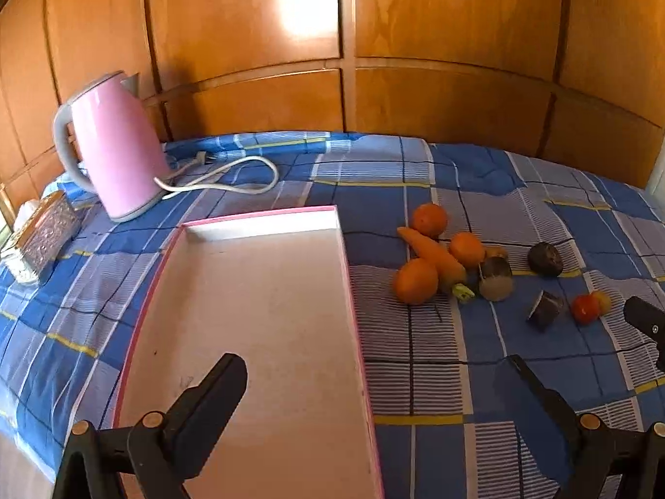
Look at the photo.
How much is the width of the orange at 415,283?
around 4.3 centimeters
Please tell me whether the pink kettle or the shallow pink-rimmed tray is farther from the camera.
the pink kettle
